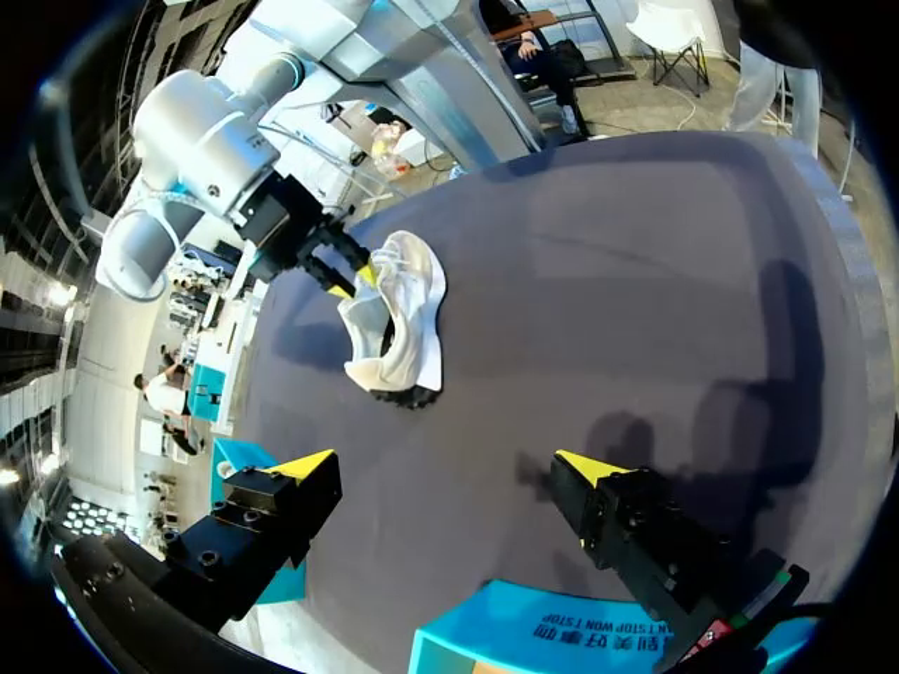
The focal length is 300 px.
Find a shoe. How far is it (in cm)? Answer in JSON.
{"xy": [410, 291], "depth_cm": 39.5}
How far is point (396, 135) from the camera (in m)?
2.078
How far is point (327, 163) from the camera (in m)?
2.909
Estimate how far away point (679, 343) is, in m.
0.240
